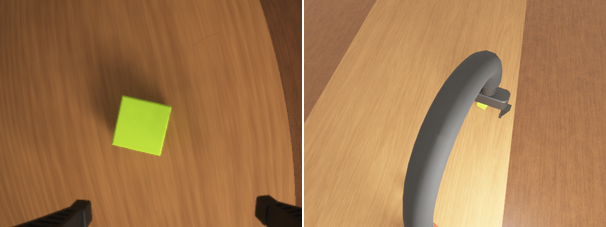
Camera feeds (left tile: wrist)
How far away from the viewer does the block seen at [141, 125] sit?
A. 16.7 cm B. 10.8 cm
A
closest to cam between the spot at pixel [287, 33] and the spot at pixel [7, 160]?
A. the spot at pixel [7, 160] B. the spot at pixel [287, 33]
A
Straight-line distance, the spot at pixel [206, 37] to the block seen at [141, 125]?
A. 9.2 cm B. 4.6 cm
A
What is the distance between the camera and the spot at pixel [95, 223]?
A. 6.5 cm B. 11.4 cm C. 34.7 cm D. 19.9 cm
D
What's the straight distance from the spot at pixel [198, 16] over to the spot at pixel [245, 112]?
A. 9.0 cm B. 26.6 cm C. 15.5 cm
A
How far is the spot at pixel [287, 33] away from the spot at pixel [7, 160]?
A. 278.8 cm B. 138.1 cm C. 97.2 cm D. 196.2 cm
C
